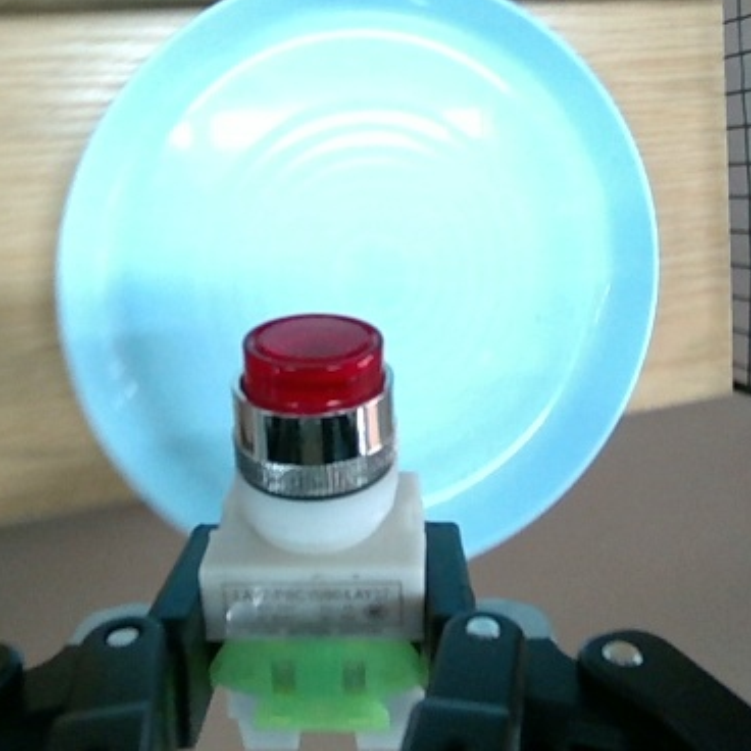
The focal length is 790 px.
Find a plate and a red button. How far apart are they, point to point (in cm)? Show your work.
Plate: pixel (372, 143), depth ≈ 28.1 cm
Red button: pixel (309, 364), depth ≈ 12.7 cm
Offset in the image plane ≈ 6.1 cm
Depth offset = 28.1 − 12.7 = 15.4 cm
Distance = √(offset in the image plane² + depth offset²) = √(6.1² + 15.4²) = 16.6 cm
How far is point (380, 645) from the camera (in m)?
0.13
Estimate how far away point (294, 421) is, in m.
0.13
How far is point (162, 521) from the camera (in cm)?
39.6
